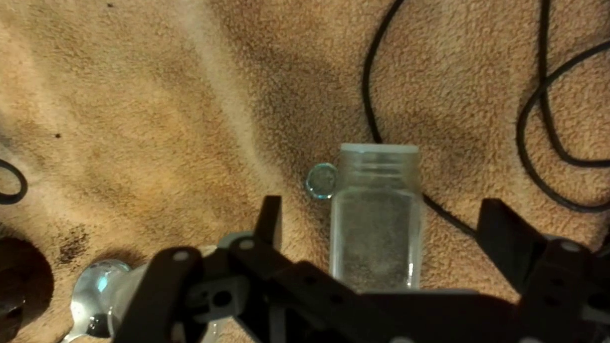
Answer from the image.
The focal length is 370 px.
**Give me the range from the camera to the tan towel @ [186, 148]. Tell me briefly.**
The tan towel @ [186, 148] has a depth from the camera of 22.2 cm.

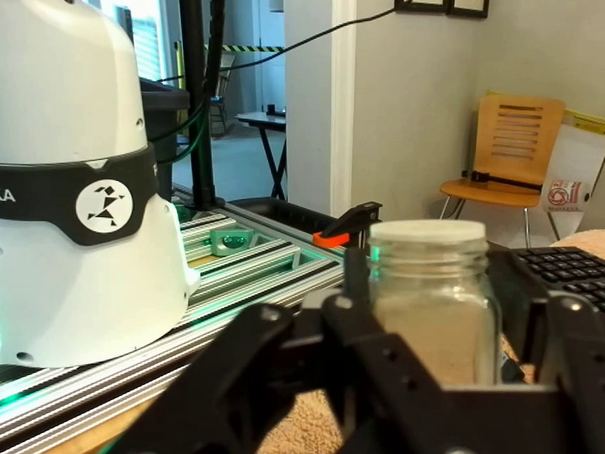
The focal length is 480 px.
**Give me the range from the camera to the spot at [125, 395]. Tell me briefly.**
The spot at [125, 395] has a depth from the camera of 33.7 cm.

